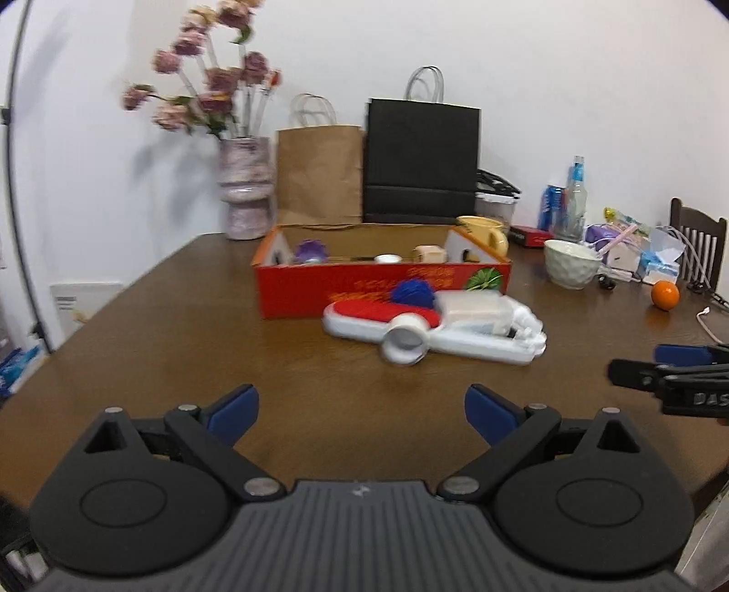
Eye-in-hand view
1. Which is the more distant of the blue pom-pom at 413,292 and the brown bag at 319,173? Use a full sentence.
Out of the blue pom-pom at 413,292 and the brown bag at 319,173, the one further from the camera is the brown bag.
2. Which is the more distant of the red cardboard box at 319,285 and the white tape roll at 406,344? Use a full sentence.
Out of the red cardboard box at 319,285 and the white tape roll at 406,344, the one further from the camera is the red cardboard box.
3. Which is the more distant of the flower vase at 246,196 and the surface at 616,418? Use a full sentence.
Out of the flower vase at 246,196 and the surface at 616,418, the one further from the camera is the flower vase at 246,196.
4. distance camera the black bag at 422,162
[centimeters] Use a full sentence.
Relative to the camera, the black bag at 422,162 sits at a depth of 69.3 cm.
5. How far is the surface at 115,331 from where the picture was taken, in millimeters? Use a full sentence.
Looking through the camera, the surface at 115,331 is about 363 mm away.
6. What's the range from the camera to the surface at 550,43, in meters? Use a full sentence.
The surface at 550,43 lies at roughly 0.625 m from the camera.
